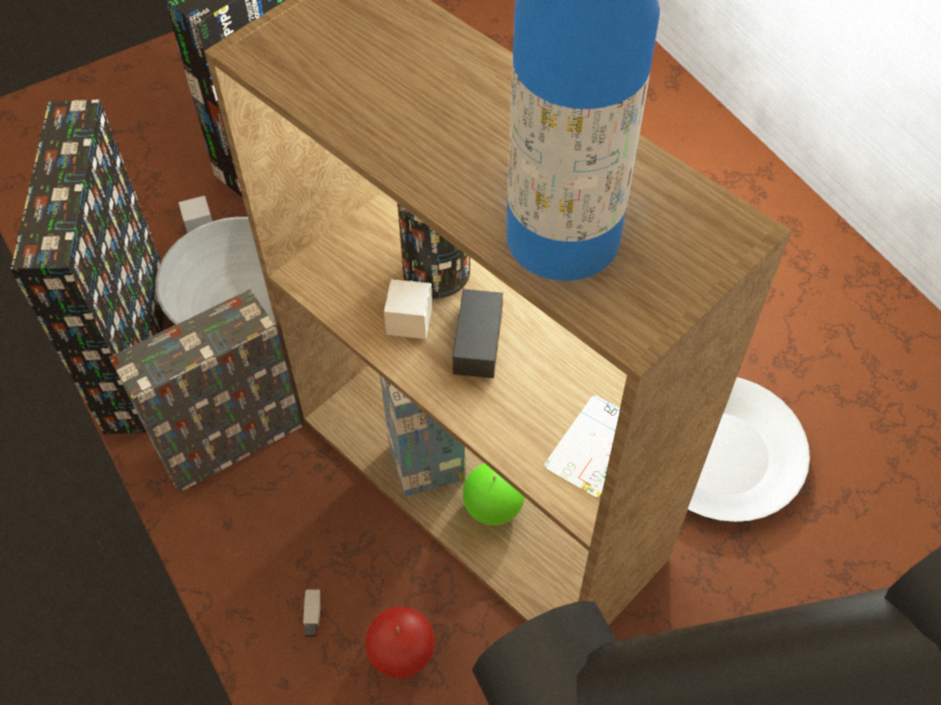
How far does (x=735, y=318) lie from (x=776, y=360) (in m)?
0.600

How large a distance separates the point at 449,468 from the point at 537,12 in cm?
71.1

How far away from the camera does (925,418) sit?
128.7 cm

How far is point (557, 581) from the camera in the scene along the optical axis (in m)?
1.166

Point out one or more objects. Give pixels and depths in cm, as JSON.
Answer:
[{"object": "plug", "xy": [311, 611], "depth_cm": 114.9}, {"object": "card", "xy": [586, 447], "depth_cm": 94.7}]

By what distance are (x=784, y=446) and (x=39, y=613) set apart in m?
1.372

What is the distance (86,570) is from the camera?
199.9cm

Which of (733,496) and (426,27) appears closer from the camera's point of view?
(426,27)

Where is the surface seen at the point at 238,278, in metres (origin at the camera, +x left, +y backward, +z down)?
(0.295, -1.397, -0.094)

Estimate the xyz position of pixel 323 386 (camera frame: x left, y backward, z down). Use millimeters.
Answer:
(170, -1264, 40)

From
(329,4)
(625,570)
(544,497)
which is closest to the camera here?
(329,4)

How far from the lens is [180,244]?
135.9 centimetres

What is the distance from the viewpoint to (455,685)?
3.656ft

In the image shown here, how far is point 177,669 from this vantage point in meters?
1.897

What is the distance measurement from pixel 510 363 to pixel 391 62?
301 mm

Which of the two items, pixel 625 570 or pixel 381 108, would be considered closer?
pixel 381 108

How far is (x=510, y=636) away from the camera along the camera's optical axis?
28.57 inches

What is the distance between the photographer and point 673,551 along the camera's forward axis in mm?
1195
